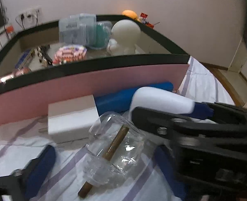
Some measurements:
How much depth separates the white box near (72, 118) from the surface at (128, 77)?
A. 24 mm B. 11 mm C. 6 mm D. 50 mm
A. 24 mm

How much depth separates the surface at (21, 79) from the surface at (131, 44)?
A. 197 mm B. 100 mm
B. 100 mm

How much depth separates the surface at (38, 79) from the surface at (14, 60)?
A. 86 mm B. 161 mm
A. 86 mm

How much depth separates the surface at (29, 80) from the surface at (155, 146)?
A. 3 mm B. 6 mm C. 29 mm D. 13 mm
C. 29 mm

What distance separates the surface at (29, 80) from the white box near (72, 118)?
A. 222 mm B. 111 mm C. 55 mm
C. 55 mm

